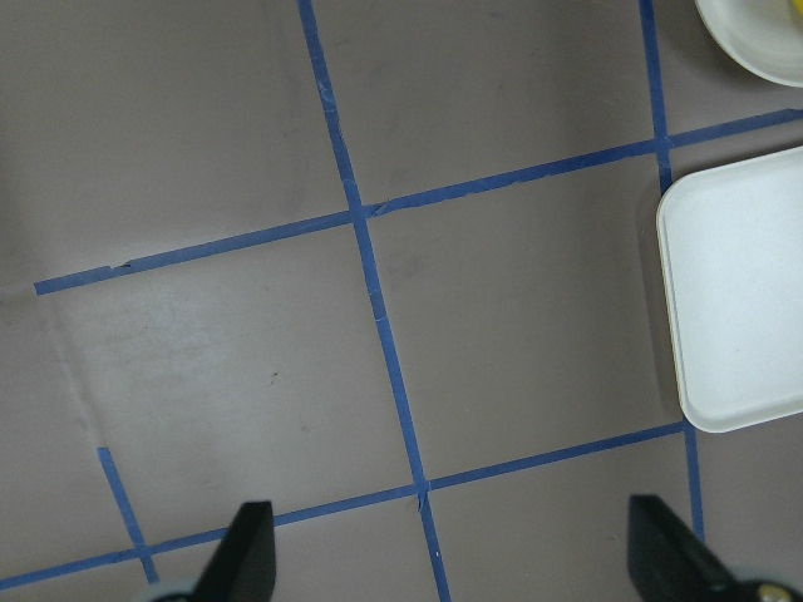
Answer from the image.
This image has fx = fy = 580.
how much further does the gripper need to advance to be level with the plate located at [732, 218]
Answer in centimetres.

31.2

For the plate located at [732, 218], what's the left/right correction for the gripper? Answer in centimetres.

24.6 to the right

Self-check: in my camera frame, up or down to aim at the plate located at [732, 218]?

up

